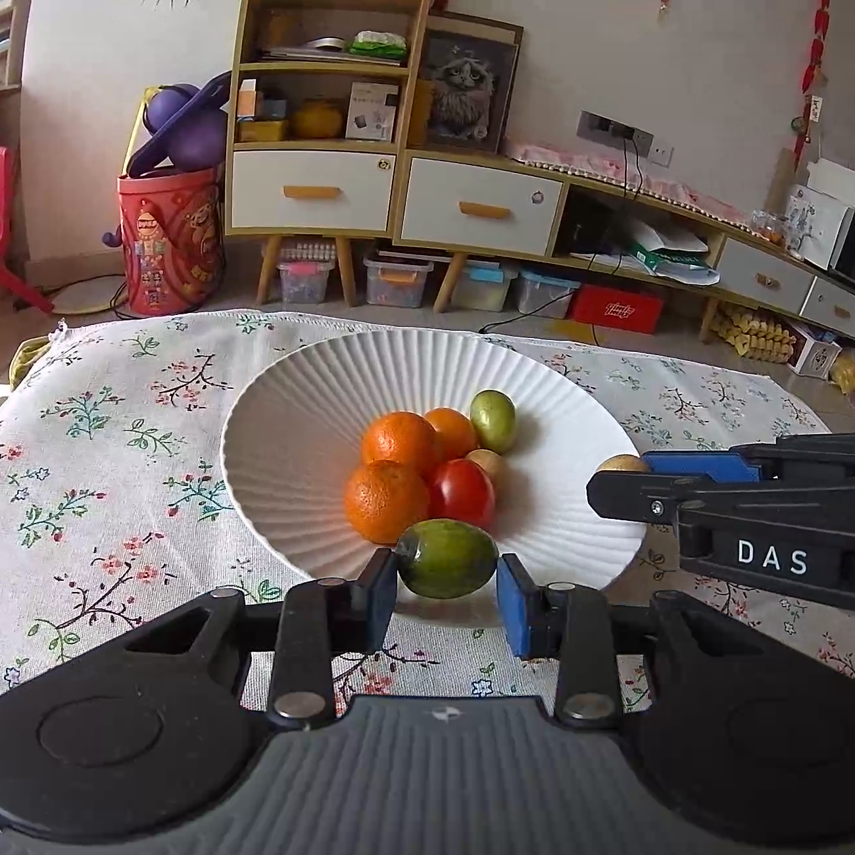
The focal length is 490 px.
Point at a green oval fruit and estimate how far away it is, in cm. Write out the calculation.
Location: (446, 556)
Opposite edges: (446, 519), (446, 599)
Apparent span = 599 - 519 = 80 px
Actual span ≈ 2.4 cm
Depth = focal length × actual span / apparent span = 490 × 2.4 / 80 = 14.7 cm
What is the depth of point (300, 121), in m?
0.906
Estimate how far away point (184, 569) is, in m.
0.191
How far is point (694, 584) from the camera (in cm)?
23.5
